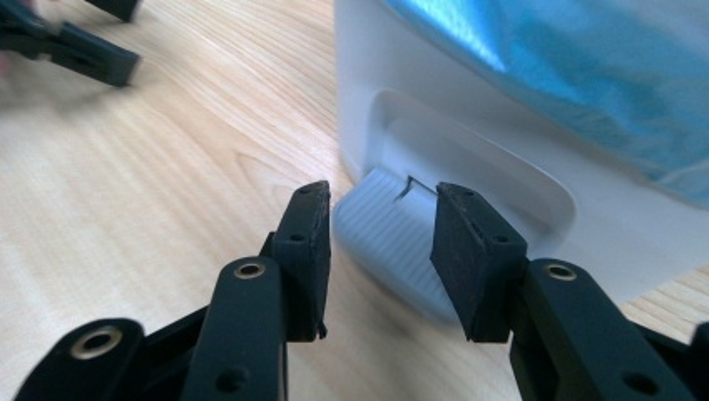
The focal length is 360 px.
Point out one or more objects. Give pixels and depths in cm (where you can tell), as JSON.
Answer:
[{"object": "blue band", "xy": [576, 76]}, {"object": "grey ribbed pedal", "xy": [393, 246], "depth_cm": 12.1}]

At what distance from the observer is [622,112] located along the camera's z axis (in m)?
0.070

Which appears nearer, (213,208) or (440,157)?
(440,157)

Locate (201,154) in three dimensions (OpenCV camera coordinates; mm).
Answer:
(-80, -25, 192)

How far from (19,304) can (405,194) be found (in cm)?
15.7

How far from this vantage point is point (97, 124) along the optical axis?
0.659ft

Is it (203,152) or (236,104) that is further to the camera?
(236,104)

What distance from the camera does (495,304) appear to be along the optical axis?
0.260ft

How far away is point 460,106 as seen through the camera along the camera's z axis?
98 mm

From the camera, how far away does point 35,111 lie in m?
0.205

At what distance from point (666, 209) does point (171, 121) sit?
0.720ft

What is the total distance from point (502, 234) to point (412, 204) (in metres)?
0.059

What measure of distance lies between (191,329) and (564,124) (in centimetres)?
8.6

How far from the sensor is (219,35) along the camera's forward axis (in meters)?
0.259

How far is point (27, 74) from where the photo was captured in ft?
0.731

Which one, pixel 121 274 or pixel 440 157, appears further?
pixel 121 274

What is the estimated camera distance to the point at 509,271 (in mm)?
77

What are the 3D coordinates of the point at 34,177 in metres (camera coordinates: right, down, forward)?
(-0.157, -0.012, 0.178)
